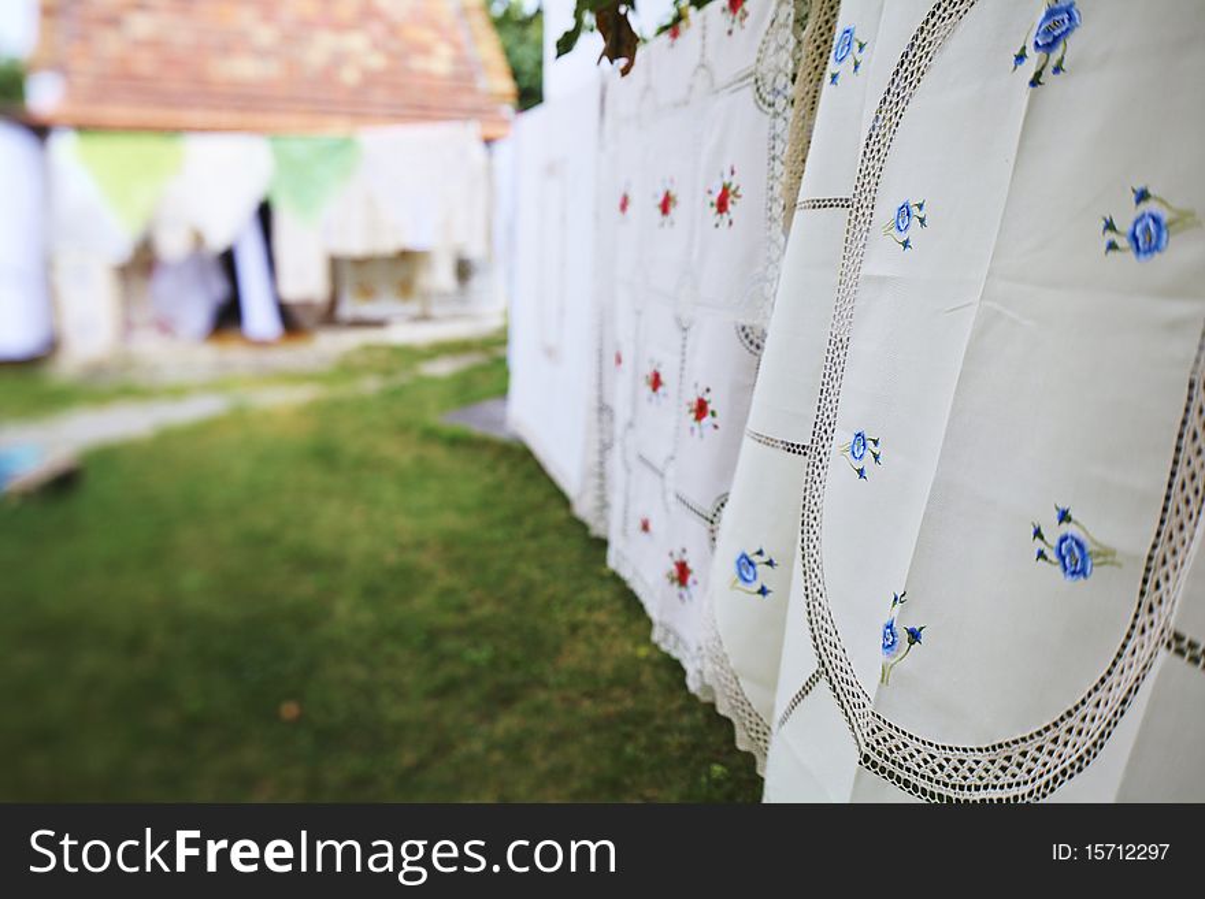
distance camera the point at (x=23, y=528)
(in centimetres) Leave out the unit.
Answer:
89.0
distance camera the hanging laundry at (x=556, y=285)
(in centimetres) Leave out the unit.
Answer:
323.5
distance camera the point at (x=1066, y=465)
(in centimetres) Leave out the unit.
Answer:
90.0
